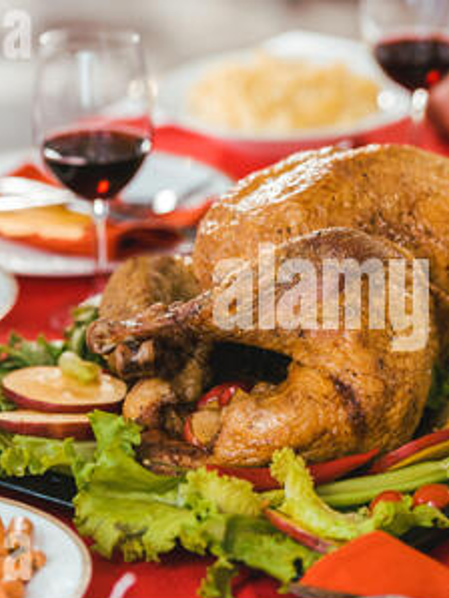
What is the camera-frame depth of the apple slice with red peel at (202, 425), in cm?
149.2
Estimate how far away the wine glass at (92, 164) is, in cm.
166.4
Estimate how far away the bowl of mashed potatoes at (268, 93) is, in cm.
199.9
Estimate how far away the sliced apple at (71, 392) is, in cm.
152.9
